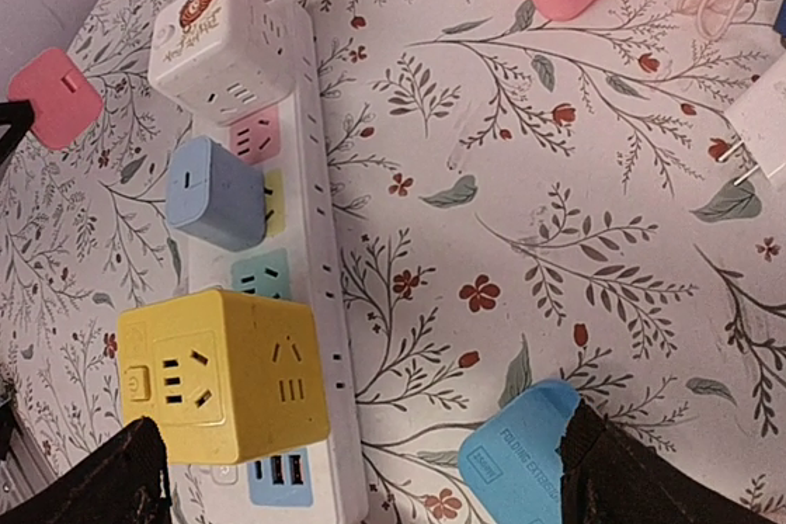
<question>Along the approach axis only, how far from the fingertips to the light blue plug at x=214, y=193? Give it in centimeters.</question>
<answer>about 11.8 centimeters</answer>
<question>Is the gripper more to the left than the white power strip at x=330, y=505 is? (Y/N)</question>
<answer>N</answer>
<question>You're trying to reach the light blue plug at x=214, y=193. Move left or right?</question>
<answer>left</answer>
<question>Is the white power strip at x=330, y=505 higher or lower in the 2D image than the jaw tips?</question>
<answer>lower</answer>
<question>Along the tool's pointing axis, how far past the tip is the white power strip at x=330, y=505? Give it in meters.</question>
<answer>about 0.039 meters</answer>
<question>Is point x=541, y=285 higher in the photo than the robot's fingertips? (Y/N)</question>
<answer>Y</answer>
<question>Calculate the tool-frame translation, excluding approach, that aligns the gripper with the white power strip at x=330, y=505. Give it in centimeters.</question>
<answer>left by 1.3 centimeters and down by 9.7 centimeters</answer>
